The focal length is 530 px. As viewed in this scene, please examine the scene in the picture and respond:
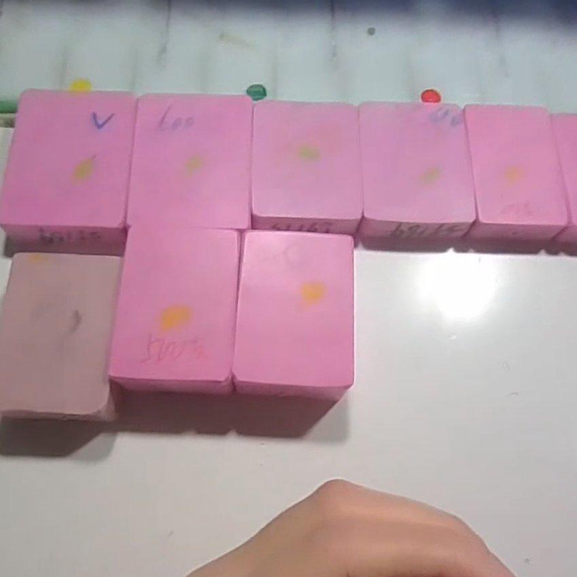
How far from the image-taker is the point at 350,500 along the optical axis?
131 mm

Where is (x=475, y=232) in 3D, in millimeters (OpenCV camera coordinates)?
(94, -28, 267)

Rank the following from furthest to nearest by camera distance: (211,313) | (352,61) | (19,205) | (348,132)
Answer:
(352,61)
(348,132)
(19,205)
(211,313)

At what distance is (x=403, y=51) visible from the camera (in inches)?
12.04

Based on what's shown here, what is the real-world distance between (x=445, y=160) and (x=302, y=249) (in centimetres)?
9.6

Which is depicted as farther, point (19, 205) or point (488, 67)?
point (488, 67)

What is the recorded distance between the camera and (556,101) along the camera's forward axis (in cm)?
30.0

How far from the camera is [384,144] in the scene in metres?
0.270

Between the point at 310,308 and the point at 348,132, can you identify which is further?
the point at 348,132

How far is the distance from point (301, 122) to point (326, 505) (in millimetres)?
199

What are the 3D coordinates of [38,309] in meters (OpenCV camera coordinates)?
(-0.104, 0.009, 0.218)

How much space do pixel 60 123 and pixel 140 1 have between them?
0.333 feet

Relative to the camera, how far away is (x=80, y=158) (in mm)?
256

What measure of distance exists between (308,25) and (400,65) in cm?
5.8

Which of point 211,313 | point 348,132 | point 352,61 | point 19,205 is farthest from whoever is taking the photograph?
point 352,61

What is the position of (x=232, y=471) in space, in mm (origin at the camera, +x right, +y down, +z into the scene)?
(-24, 80, 226)

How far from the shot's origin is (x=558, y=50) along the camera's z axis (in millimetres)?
313

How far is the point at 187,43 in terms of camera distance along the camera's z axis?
11.80 inches

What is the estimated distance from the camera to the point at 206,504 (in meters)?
0.221

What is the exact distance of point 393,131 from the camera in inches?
10.76

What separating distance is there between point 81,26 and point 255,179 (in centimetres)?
14.4

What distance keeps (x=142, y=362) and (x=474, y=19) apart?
0.272 metres

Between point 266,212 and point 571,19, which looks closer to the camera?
point 266,212
